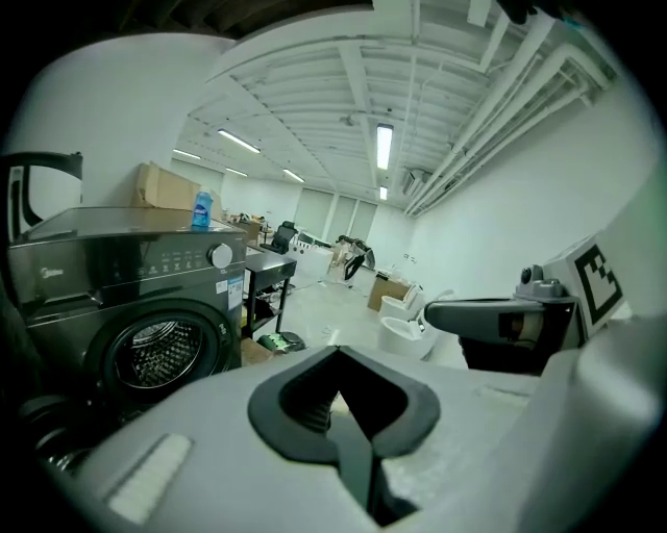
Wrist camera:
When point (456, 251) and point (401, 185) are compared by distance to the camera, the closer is point (456, 251).
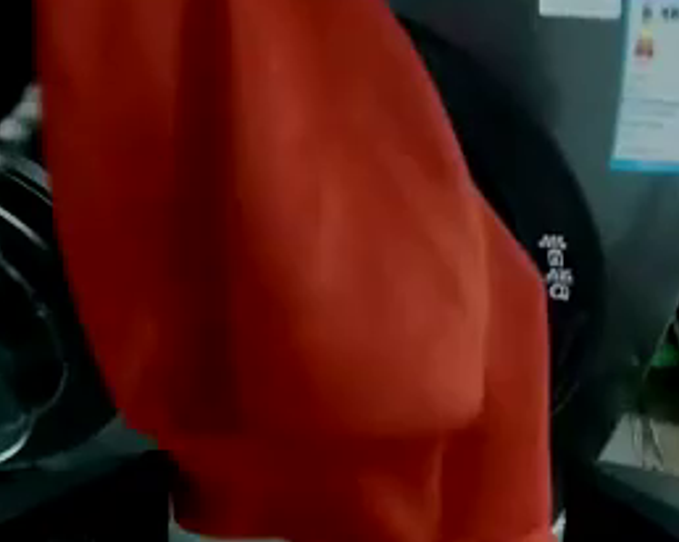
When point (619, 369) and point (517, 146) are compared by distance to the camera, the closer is point (517, 146).
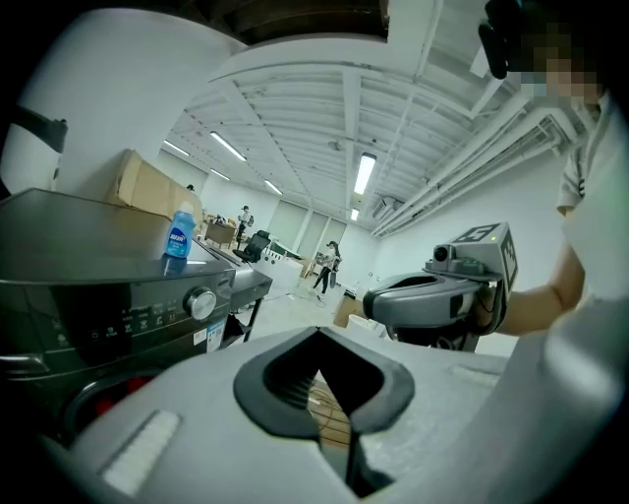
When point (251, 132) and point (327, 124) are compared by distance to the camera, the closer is point (327, 124).
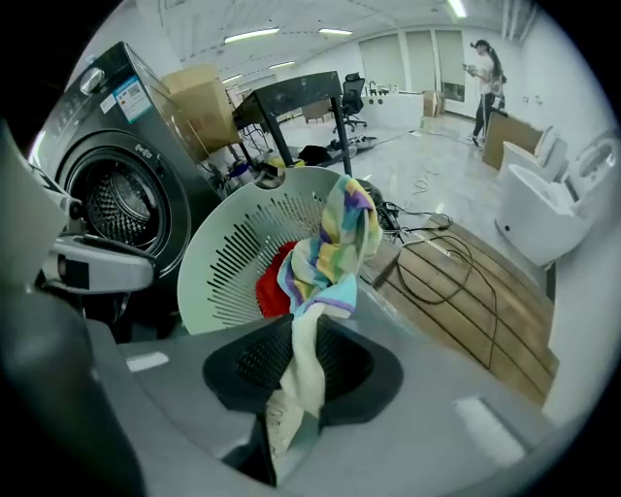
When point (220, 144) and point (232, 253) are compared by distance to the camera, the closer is point (232, 253).
